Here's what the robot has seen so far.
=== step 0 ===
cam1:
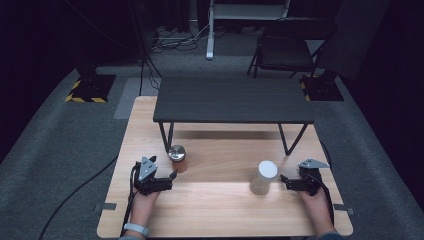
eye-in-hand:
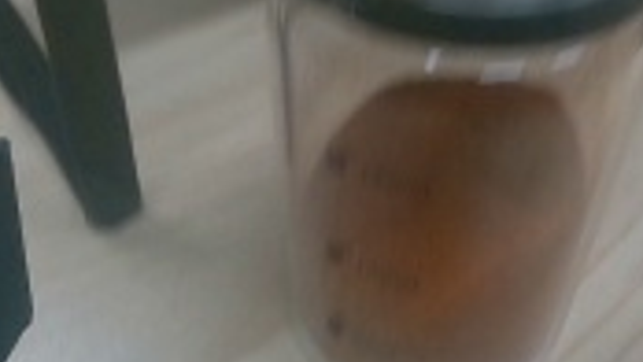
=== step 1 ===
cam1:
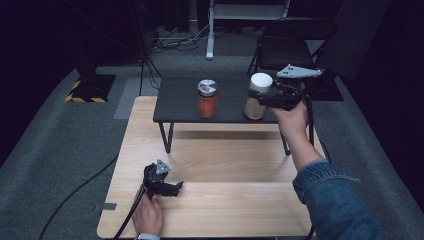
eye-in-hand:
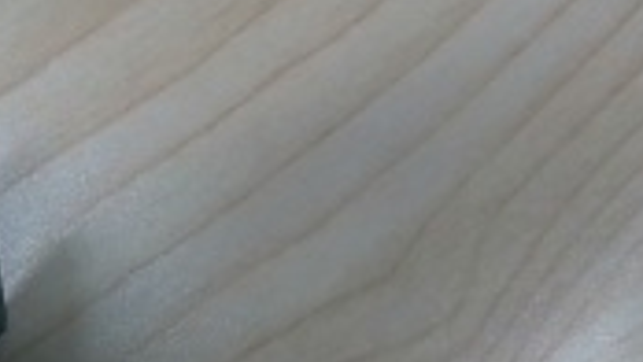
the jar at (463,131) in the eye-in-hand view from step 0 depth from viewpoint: 0.15 m
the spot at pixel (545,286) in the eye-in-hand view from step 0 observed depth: 0.18 m
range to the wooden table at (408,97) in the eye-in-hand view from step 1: 0.07 m
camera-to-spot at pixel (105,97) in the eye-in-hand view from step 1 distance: 0.07 m
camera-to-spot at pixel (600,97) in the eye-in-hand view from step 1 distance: 0.07 m
